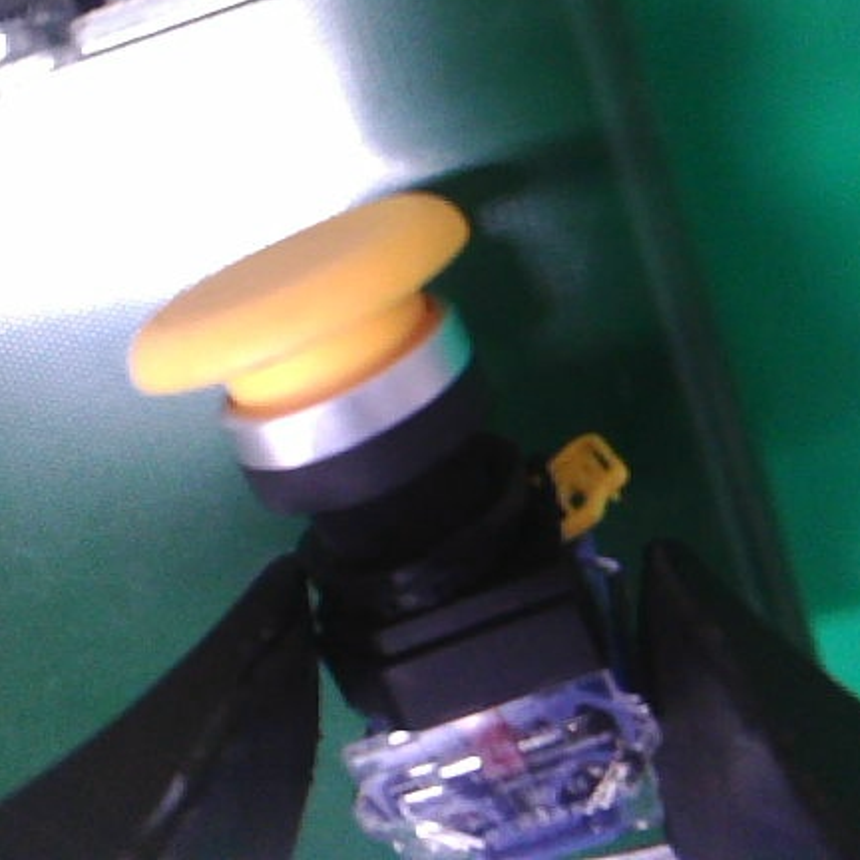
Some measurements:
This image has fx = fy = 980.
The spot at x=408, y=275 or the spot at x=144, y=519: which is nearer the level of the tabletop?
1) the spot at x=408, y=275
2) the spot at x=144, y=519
2
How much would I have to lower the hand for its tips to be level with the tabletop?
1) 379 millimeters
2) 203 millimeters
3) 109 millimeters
3
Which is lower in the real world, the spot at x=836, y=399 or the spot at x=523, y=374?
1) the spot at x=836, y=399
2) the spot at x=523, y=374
1
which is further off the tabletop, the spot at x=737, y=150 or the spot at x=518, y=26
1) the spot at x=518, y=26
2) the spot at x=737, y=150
1
